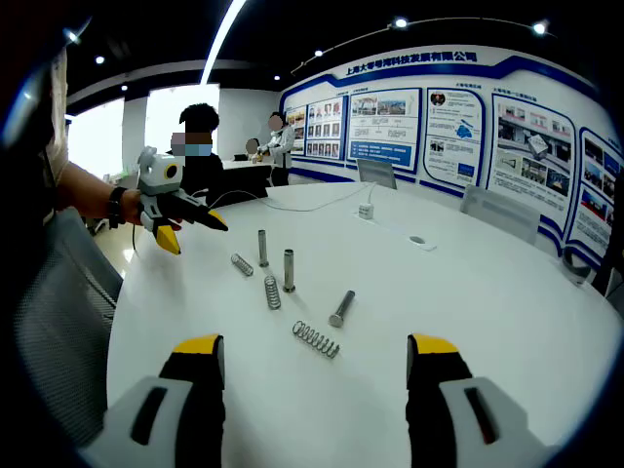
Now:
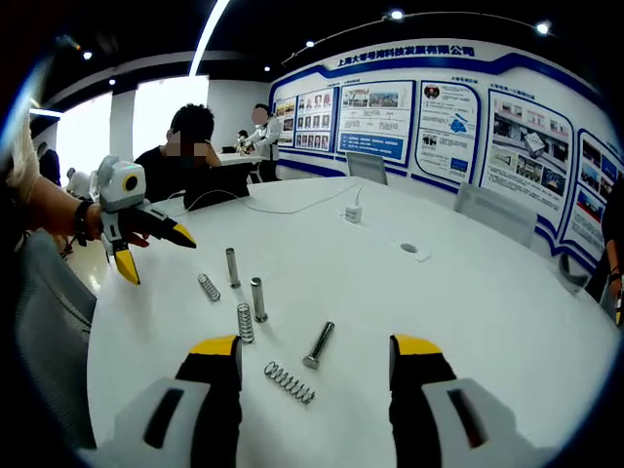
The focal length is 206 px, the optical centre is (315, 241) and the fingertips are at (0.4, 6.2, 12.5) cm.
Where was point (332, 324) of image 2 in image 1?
[353, 292]
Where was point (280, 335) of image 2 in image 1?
[305, 302]
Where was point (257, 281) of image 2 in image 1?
[290, 252]
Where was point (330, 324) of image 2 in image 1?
[351, 292]
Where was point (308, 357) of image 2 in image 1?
[334, 315]
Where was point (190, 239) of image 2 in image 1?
[223, 223]
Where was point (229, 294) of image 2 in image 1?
[259, 271]
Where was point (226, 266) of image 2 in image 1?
[257, 247]
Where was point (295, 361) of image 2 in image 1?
[321, 321]
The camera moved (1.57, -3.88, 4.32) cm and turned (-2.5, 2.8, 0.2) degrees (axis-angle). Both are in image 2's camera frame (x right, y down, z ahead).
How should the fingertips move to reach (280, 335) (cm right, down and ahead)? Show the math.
Match in image 1: (305, 302)
Lens distortion: too large to triangulate
Depth ≈ 20.7 cm
Right of the camera ≈ -3.9 cm
Down from the camera ≈ 10.4 cm
Offset = (right, down, depth) - fingertips = (-3.9, 10.4, 20.7) - (0.4, 6.2, 12.5) = (-4.3, 4.2, 8.2) cm
Between the fingers? no
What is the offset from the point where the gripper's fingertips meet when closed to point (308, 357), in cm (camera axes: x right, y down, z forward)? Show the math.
Match in image 1: (334, 315)
Lens distortion: too large to triangulate
Depth ≈ 17.3 cm
Right of the camera ≈ -0.7 cm
Down from the camera ≈ 11.0 cm
Offset = (right, down, depth) - fingertips = (-0.7, 11.0, 17.3) - (0.4, 6.2, 12.5) = (-1.1, 4.8, 4.8) cm
Between the fingers? no
